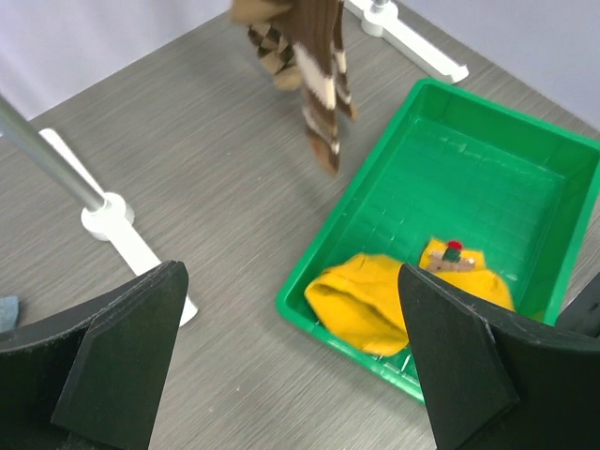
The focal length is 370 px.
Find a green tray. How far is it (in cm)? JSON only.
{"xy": [465, 169], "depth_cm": 49.8}
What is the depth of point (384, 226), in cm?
46.6
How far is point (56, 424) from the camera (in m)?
0.070
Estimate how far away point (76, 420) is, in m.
0.075
